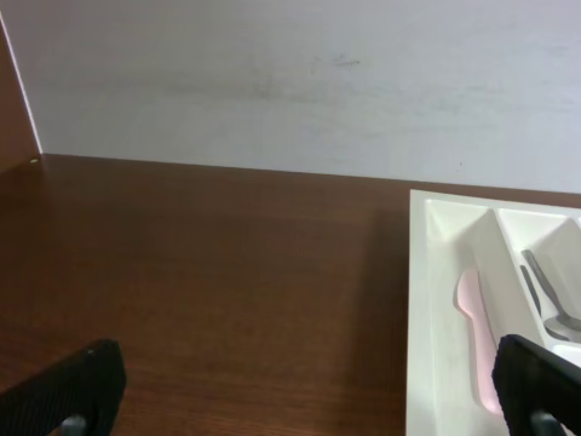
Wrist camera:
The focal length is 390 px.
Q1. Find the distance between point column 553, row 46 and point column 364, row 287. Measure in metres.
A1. 0.407 m

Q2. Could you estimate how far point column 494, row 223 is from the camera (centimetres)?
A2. 41.0 cm

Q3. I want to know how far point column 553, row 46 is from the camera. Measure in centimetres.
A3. 48.4 cm

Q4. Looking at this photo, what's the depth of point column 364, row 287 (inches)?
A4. 14.9 in

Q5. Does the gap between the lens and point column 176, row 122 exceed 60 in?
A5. no

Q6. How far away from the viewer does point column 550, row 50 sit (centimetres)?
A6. 48.7 cm

